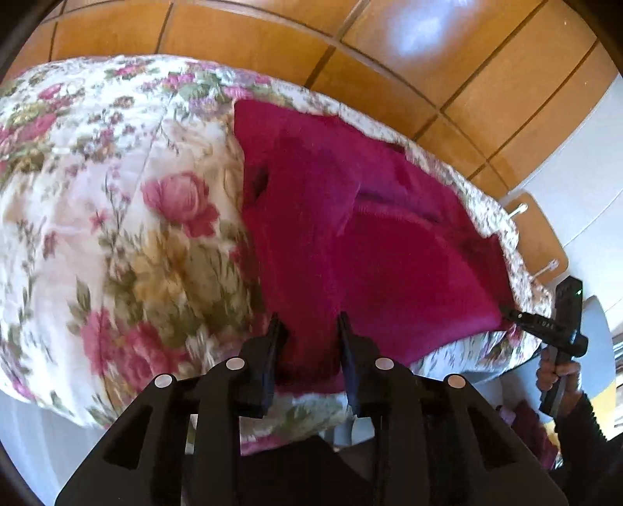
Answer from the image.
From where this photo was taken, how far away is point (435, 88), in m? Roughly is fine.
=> 0.51 m
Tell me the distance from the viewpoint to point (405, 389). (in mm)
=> 64 mm
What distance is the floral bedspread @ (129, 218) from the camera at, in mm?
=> 130 mm
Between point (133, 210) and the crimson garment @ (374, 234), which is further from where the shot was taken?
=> the crimson garment @ (374, 234)
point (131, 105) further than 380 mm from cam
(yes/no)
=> no
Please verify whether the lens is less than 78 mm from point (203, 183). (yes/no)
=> no
